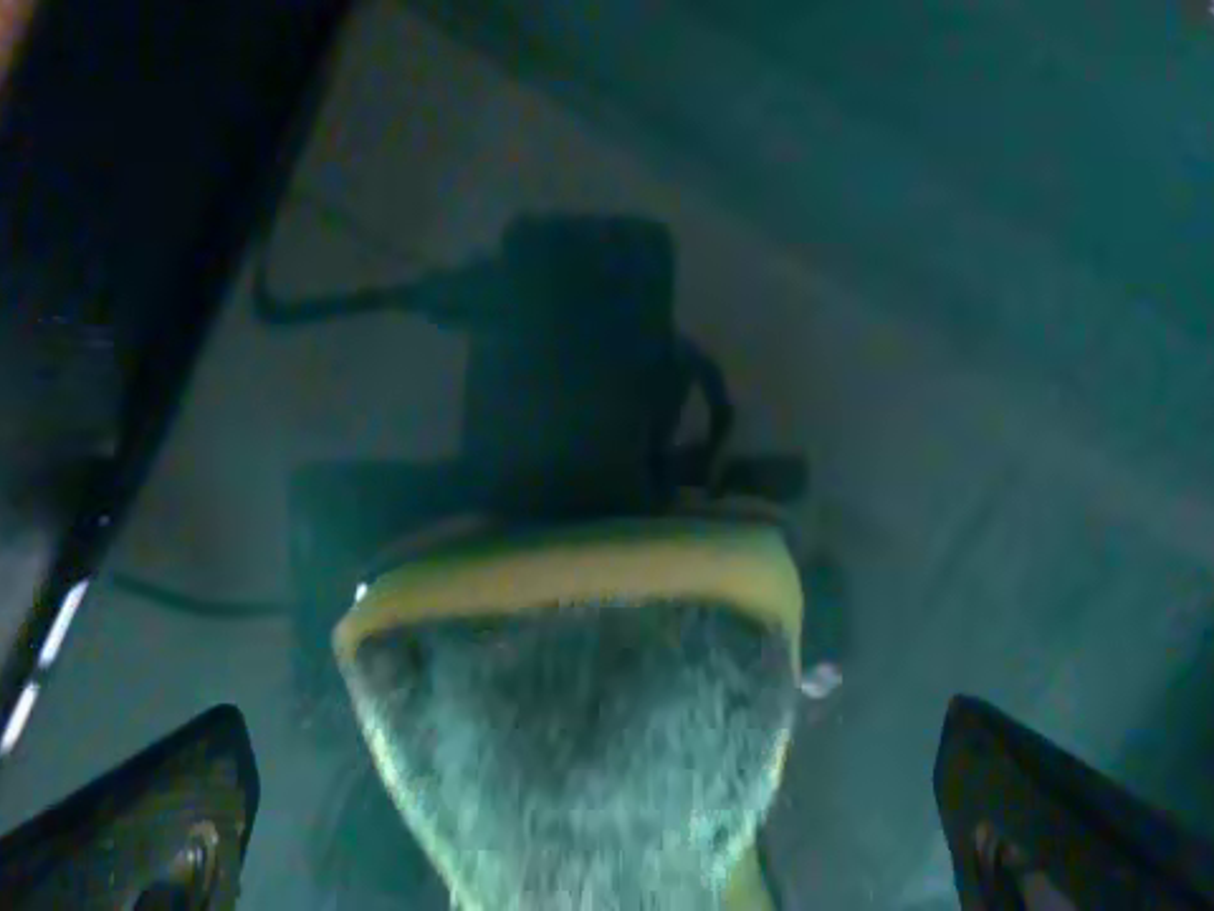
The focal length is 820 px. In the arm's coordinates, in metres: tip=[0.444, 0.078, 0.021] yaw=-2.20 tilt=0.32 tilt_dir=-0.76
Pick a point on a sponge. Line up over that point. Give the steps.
Sponge: at (577, 709)
Going straight down, the gripper lands at: (591, 733)
Offset right in the picture ≈ -0.001 m
Offset up in the picture ≈ 0.003 m
Picture right, in the arm's axes = (cos(yaw), sin(yaw)) = (cos(-2.20), sin(-2.20)) = (-0.589, -0.808)
Picture up, in the arm's axes = (-sin(yaw), cos(yaw)) = (0.808, -0.589)
Move = offset right × picture right + offset up × picture up = -0.001 × (-0.589, -0.808) + 0.003 × (0.808, -0.589) = (0.003, -0.001) m
Target = tip + move = (0.444, 0.078) + (0.003, -0.001) = (0.447, 0.077) m
Length of the move = √(0.003² + (-0.001)²) = 0.003 m
Lined up to begin with (within 0.02 m)? 0.003 < 0.02, so yes
